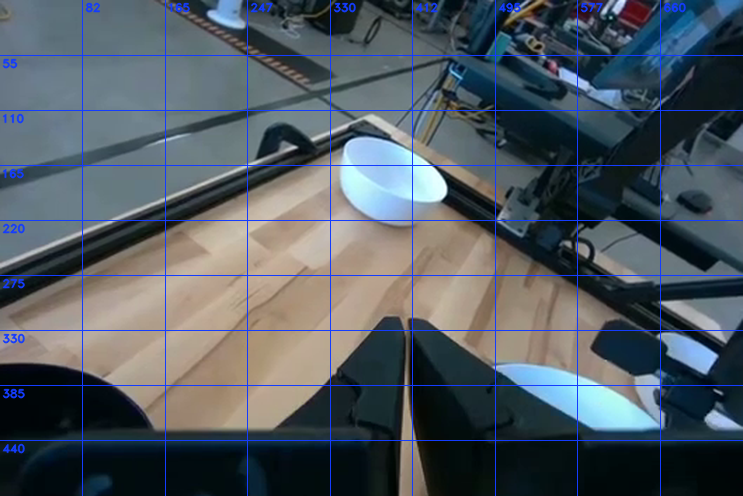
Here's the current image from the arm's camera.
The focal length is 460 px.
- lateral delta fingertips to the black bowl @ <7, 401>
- 21.8 centimetres to the left.
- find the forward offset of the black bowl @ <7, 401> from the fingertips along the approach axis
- 12.0 centimetres.
